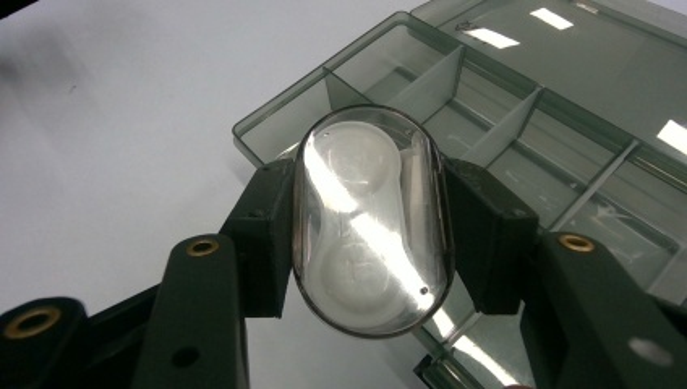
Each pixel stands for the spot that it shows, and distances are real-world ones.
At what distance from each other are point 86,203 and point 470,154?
0.23m

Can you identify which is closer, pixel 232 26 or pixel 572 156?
pixel 572 156

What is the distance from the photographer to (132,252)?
20.4 cm

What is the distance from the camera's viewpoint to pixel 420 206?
91 millimetres

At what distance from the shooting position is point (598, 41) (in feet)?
0.79

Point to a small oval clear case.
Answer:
[373,219]

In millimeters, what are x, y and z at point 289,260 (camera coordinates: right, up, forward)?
(-14, -17, 89)

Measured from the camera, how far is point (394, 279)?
0.282 feet

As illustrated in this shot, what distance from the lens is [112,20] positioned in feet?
1.05

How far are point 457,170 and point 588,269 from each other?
37mm

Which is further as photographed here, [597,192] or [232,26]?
[232,26]

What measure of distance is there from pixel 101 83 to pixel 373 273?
29.7 cm

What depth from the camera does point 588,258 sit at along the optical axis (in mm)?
66

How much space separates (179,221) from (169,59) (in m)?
0.15

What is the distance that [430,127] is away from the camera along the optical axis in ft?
0.72

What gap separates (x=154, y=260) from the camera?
20.0cm

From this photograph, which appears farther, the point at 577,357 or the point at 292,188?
the point at 292,188

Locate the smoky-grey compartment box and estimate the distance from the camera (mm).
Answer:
(519, 122), 187 mm

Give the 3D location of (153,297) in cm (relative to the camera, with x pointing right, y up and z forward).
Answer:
(-3.7, -2.0, 6.9)
